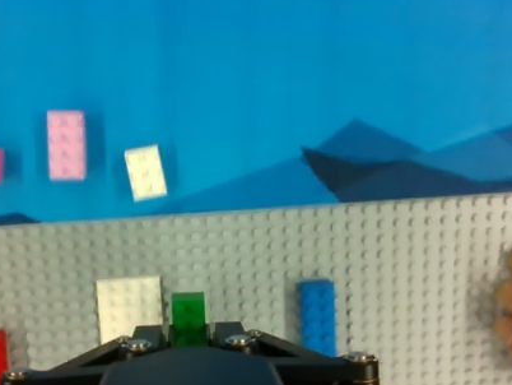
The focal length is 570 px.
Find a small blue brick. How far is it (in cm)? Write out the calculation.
Location: (319, 321)
Endpoints: (301, 319), (334, 318)
Size in pixels = √((334 − 301)² + (319 − 318)²) = 33 px
Actual size ≈ 1.7 cm
Distance from the camera = focal length × actual size ÷ size in pixels = 570 × 1.7 ÷ 33 = 29.4 cm
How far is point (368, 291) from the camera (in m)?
0.300
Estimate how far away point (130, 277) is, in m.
0.294
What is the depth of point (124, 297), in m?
0.294
